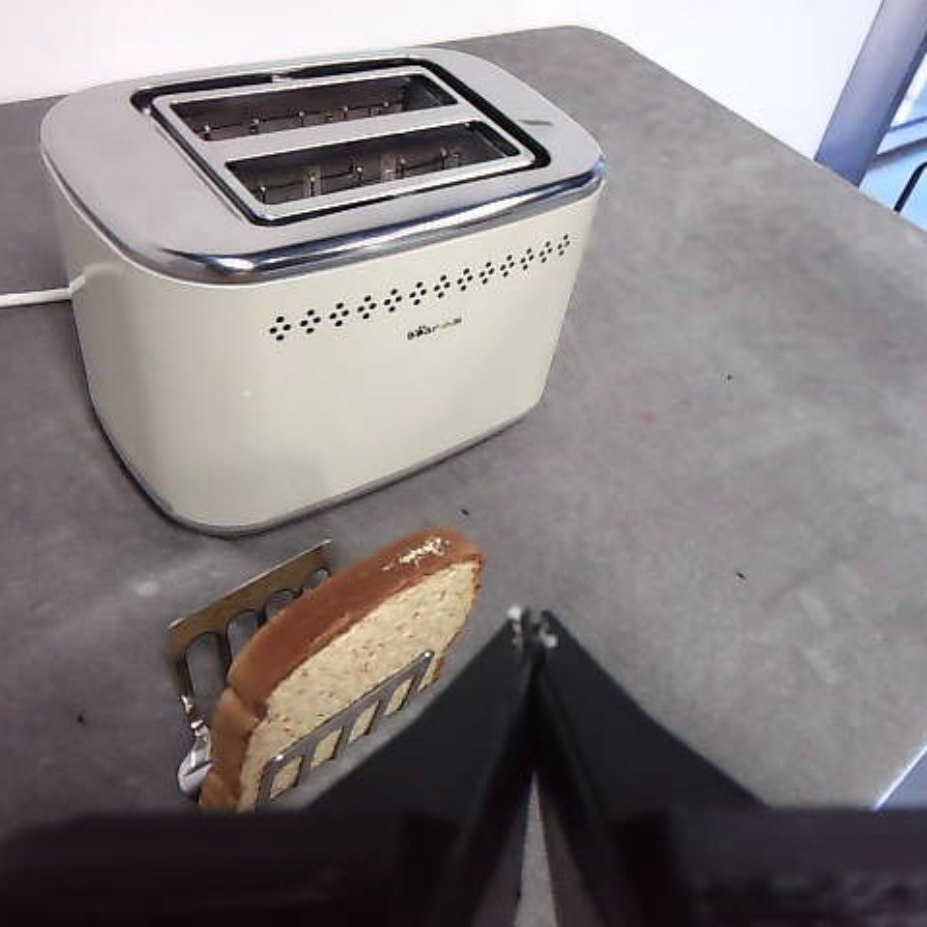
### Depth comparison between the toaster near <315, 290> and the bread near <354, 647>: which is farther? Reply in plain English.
The toaster.

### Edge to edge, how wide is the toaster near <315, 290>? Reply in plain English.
About 25.9 cm across.

